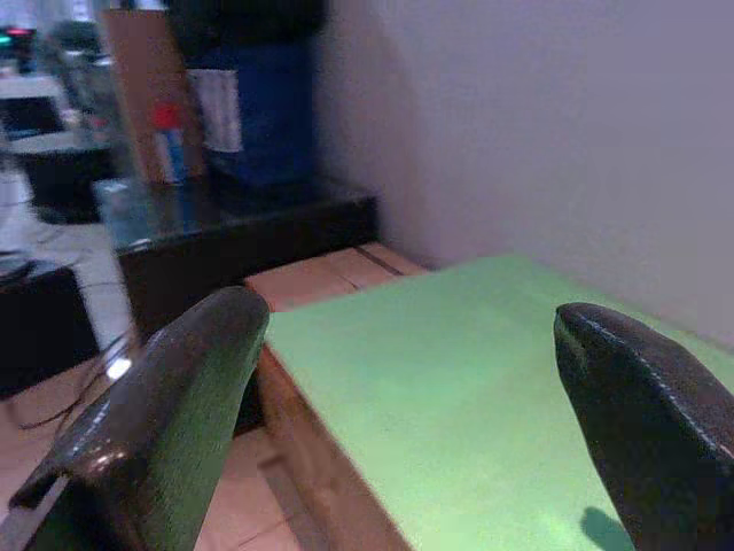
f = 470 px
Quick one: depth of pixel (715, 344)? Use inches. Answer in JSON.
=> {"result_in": 20.6}
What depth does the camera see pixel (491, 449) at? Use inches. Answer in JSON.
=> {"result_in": 15.3}
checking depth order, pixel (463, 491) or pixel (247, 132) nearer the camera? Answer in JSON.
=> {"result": "pixel (463, 491)"}
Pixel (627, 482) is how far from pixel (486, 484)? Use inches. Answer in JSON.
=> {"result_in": 12.3}
